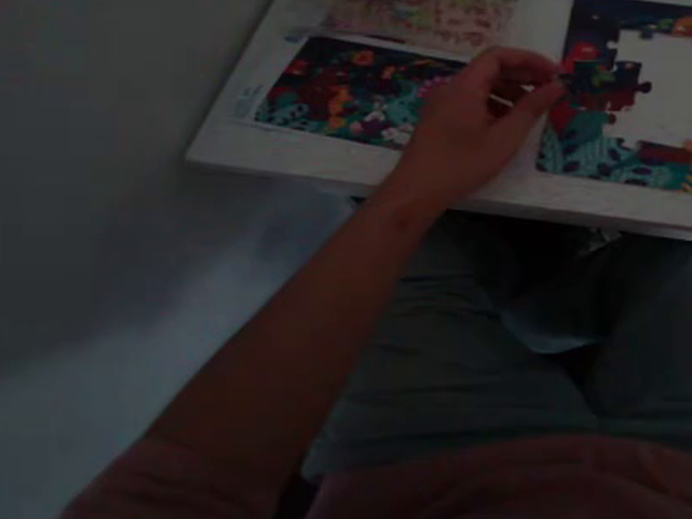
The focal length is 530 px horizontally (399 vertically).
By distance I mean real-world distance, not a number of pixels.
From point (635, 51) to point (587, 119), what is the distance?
97mm

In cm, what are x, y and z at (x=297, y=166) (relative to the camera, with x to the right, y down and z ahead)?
(-3.8, -9.3, 41.8)

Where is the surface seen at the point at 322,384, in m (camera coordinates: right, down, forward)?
(-0.009, 0.088, 0.338)

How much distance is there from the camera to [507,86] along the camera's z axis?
1.080ft

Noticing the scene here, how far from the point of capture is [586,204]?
34.5 centimetres

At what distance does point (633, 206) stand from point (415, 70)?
0.220 m

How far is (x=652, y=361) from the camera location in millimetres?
469

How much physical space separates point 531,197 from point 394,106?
140 mm

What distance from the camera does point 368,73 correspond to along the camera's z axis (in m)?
0.401

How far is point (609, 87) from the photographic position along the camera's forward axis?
30.1 centimetres

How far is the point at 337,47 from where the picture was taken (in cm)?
41.1

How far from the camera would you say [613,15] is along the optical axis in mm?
361

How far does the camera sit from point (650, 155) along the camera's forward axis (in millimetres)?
336

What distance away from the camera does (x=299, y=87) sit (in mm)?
409

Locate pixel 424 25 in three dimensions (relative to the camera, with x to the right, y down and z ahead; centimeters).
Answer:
(5.7, -25.2, 39.7)
